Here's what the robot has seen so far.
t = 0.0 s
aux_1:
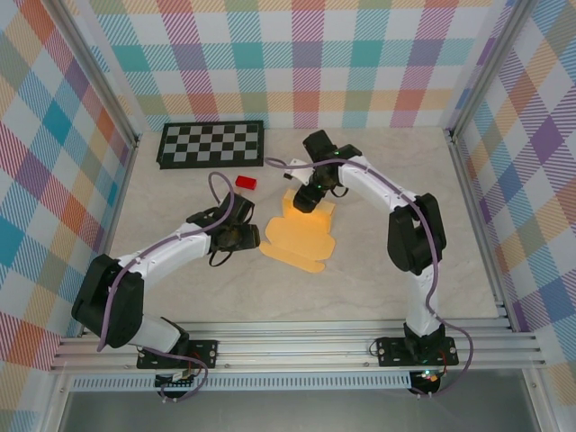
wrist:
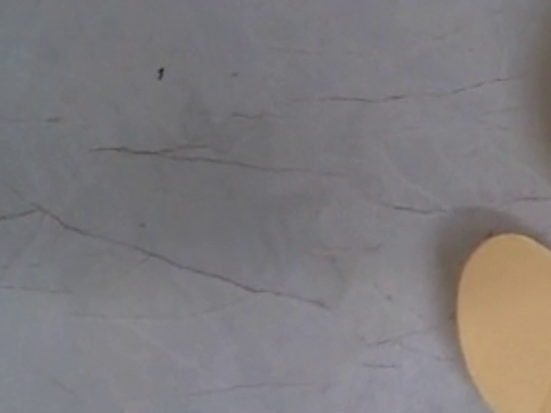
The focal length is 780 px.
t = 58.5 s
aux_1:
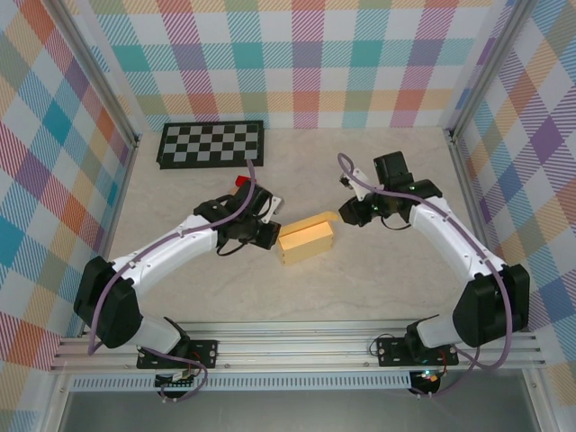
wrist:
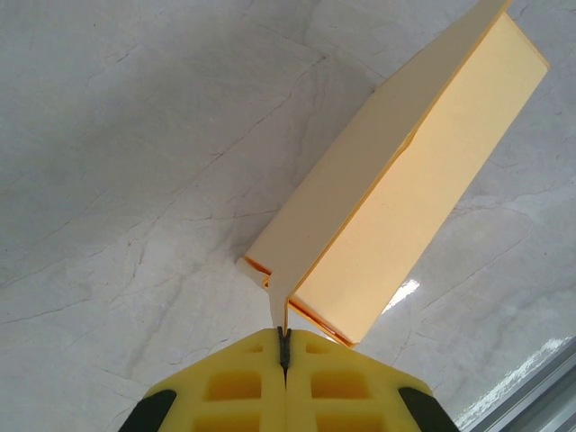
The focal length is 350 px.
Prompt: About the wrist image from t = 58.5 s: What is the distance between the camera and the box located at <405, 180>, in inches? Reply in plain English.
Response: The z-distance from the camera to the box located at <405, 180> is 5.1 inches.

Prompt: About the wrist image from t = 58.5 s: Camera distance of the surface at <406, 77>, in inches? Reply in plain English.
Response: From where the picture was taken, the surface at <406, 77> is about 7.4 inches away.

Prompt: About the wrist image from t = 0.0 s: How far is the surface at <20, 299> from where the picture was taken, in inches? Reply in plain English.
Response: The estimated depth of the surface at <20, 299> from the camera is 6.0 inches.

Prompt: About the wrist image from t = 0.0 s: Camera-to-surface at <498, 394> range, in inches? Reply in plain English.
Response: The surface at <498, 394> has a depth from the camera of 6.4 inches.

